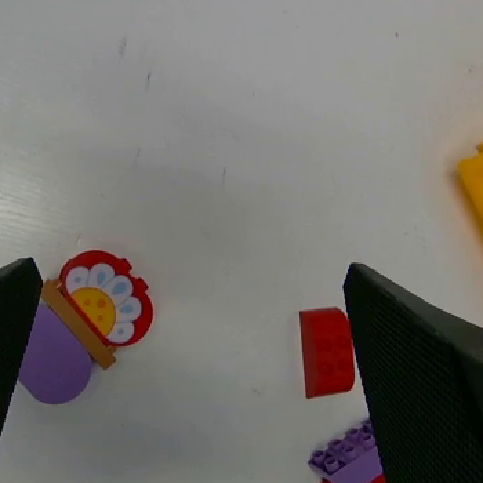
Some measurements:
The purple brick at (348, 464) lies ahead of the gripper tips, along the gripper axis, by 1.7 cm.
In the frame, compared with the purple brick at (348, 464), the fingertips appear higher.
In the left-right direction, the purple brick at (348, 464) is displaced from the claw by 9.9 cm to the right.
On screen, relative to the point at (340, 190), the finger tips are lower.
